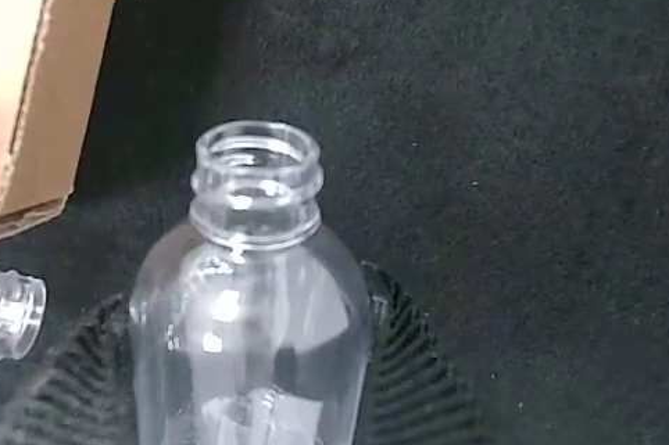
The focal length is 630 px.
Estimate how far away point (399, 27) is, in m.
0.159
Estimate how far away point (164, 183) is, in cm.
16.1
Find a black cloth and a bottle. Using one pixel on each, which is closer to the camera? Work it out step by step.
Black cloth: pixel (504, 64), depth ≈ 16.1 cm
Bottle: pixel (251, 304), depth ≈ 11.0 cm
Comparison: 11.0 < 16.1
Answer: bottle
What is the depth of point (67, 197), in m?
0.158
